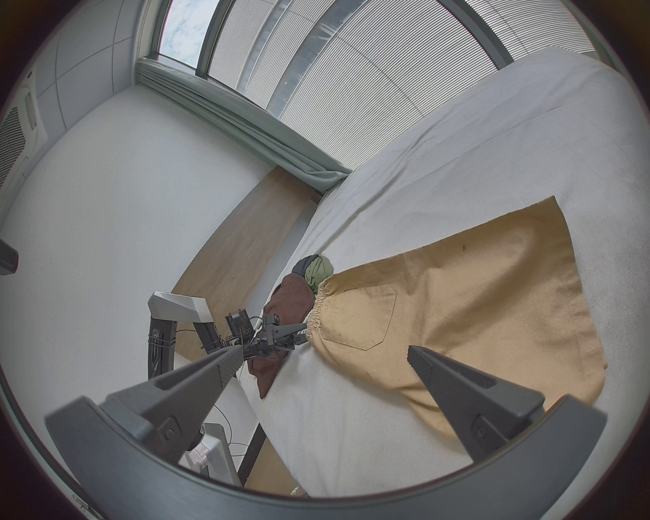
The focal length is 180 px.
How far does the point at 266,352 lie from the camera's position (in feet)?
1.219

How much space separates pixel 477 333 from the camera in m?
0.145

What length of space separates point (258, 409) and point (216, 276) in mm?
735

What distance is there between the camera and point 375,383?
0.199 meters

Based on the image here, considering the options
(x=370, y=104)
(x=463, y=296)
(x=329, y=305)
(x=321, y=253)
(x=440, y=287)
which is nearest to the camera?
(x=463, y=296)

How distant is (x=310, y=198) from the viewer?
1405 mm

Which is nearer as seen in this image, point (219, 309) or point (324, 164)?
point (219, 309)

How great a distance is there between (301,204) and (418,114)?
1.035 meters

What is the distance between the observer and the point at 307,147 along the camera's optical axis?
1141 millimetres

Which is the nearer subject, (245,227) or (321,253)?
(321,253)

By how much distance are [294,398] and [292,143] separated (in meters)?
1.421

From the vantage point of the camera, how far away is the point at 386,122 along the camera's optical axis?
2.951 ft

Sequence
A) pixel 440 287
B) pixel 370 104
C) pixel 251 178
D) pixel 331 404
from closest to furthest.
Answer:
pixel 440 287 → pixel 331 404 → pixel 370 104 → pixel 251 178

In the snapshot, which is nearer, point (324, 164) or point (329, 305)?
point (329, 305)

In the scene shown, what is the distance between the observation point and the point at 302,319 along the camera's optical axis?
498 mm

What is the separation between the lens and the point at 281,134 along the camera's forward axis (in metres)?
1.082

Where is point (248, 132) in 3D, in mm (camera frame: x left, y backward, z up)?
(562, -1071, 955)

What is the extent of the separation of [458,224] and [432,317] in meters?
0.185

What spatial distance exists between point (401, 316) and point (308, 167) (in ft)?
4.210

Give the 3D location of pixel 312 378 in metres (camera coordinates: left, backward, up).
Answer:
(0.026, -0.339, -0.257)

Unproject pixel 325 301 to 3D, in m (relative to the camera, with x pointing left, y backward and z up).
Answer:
(-0.004, -0.412, -0.095)

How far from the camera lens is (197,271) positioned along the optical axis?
85.0 cm

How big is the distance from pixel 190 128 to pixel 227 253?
116.2 centimetres
